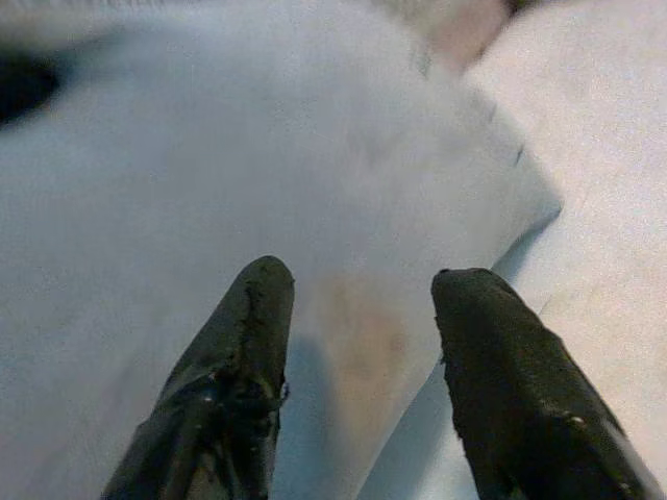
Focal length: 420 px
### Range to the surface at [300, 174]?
6.6 inches from the camera.

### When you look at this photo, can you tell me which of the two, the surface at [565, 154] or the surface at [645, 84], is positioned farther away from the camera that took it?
Farther: the surface at [645, 84]

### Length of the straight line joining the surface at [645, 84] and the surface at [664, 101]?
Roughly 2.0 inches.

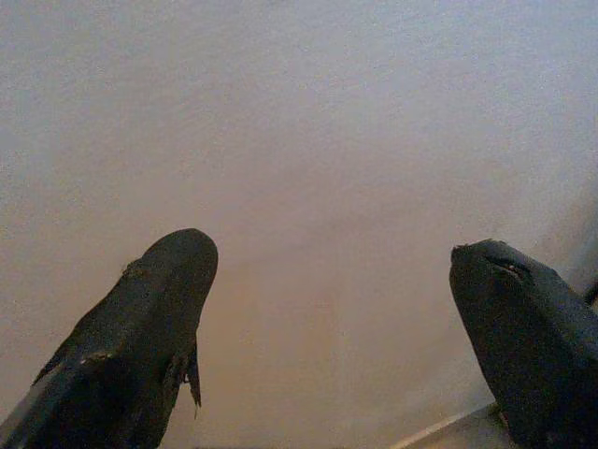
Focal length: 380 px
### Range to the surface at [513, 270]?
3.0 inches from the camera.

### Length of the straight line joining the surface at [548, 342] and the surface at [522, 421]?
Roughly 0.7 inches.

